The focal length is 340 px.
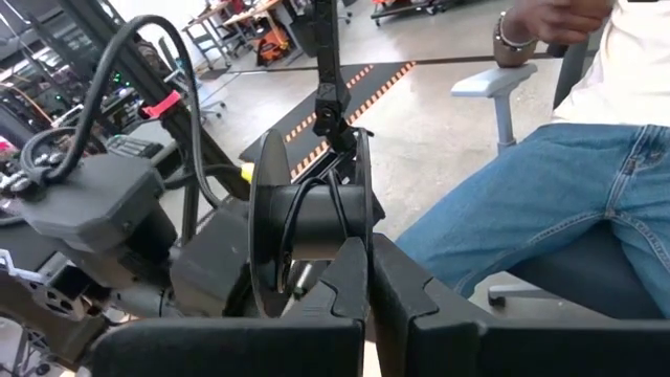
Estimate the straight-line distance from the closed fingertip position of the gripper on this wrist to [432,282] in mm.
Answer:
40

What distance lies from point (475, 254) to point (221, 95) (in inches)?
192.42

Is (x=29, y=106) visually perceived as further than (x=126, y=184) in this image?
Yes

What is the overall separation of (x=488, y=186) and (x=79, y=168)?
617 mm

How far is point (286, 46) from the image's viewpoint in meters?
4.754

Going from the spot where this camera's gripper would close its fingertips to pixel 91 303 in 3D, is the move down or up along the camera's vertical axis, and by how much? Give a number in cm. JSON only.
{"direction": "down", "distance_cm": 5.9}

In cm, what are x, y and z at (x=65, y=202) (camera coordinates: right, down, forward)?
(-15.1, 0.6, 18.6)

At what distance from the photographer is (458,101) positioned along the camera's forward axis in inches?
83.34

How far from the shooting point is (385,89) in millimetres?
2703

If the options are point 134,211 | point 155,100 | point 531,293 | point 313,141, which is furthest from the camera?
point 313,141

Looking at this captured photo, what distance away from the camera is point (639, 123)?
0.592m

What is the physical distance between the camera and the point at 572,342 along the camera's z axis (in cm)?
3.5

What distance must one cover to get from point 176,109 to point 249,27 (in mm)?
5472

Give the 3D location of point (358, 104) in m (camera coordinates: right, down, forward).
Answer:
(0.166, -0.699, 2.715)

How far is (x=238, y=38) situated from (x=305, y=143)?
12.908ft

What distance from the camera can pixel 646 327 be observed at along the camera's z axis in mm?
34

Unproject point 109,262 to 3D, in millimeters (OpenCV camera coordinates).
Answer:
(-133, 41, 196)

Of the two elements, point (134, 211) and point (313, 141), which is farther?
point (313, 141)

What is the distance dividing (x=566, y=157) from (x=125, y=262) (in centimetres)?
69.5

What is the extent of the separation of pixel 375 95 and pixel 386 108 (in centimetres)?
26.7

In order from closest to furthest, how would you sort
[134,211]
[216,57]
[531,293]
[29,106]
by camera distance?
1. [134,211]
2. [531,293]
3. [29,106]
4. [216,57]

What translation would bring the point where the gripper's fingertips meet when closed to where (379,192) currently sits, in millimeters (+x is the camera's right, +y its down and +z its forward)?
(215, -17, 1726)

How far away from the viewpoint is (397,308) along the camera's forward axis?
7.2 cm

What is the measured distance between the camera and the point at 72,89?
3.111 m

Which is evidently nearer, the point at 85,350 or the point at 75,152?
the point at 75,152

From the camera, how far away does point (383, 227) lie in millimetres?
1630

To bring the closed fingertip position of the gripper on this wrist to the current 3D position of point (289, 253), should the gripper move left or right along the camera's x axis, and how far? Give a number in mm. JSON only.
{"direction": "left", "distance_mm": 29}
